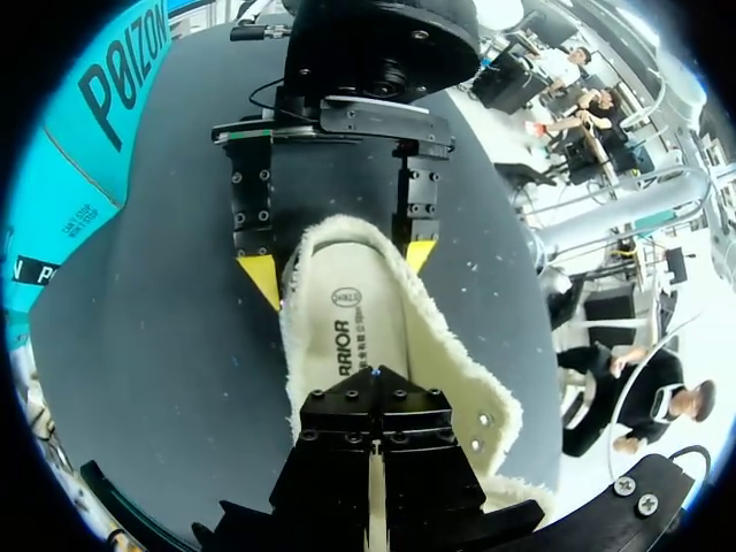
> What's the camera's distance to the point at (x=547, y=357)? Answer in a sentence.
I'd estimate 24.8 cm.
> Does the point at (x=545, y=253) appear closer to the camera than the point at (x=273, y=422) in this picture?
nope
> How much depth separates the point at (x=248, y=377) from the point at (x=512, y=291)? Tell me briefly.
Estimated 9.2 cm.
> How far is the point at (x=544, y=378) from where the picture was taken? Answer in a sentence.
That's 24.1 cm.
> Tell me the distance between the camera and the point at (x=469, y=108). Tell me briefly.
About 143.4 cm.
> distance from the point at (x=547, y=357) to the point at (x=248, y=377)? Tell me briefly.
Estimated: 33.0 cm.
